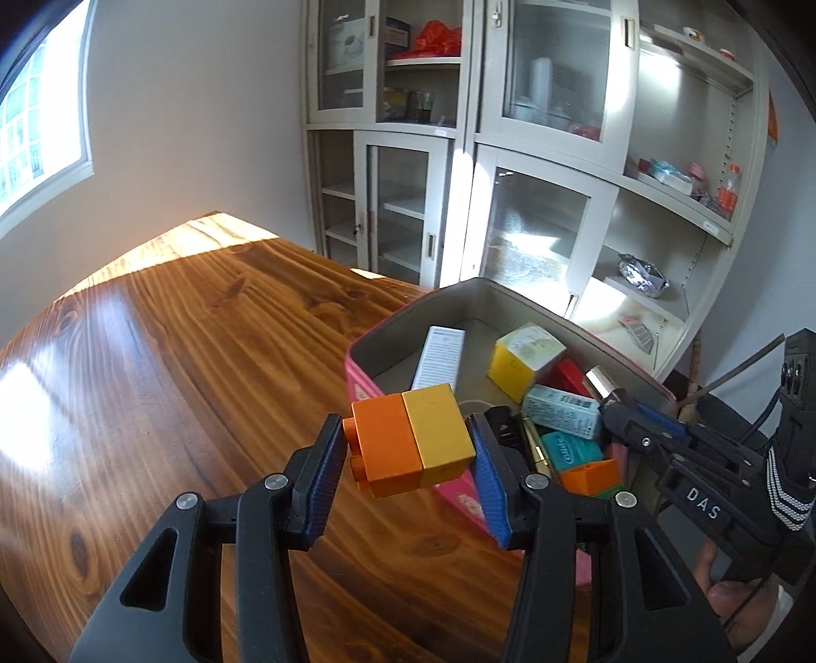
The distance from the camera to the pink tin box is 10.7 inches.
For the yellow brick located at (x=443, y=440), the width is 0.7 inches.
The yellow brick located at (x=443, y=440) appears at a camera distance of 4.1 inches.
